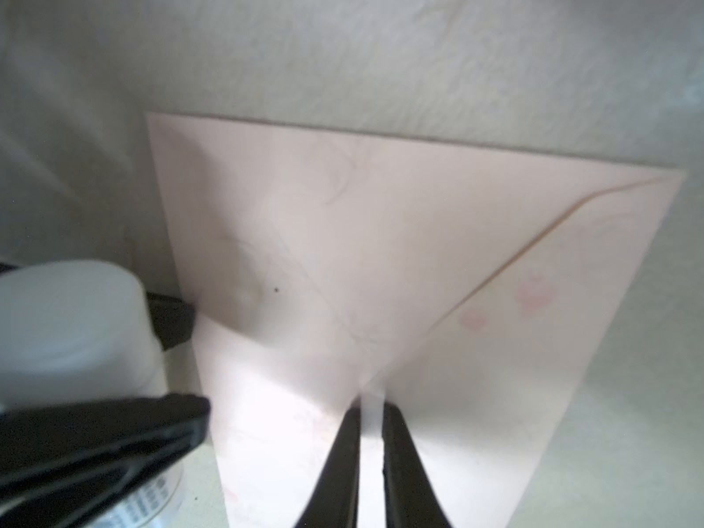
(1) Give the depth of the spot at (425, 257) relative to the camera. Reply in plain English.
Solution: In this image, the depth of the spot at (425, 257) is roughly 2.5 inches.
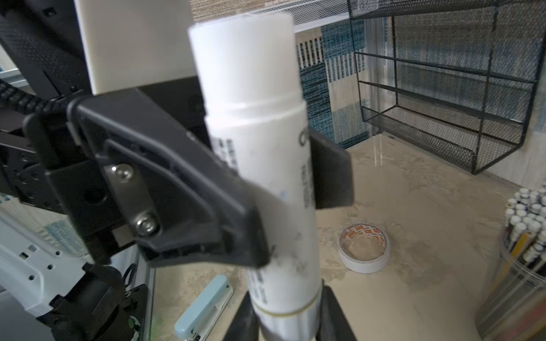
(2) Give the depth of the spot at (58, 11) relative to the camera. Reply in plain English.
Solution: In this image, the depth of the spot at (58, 11) is roughly 5.5 inches.
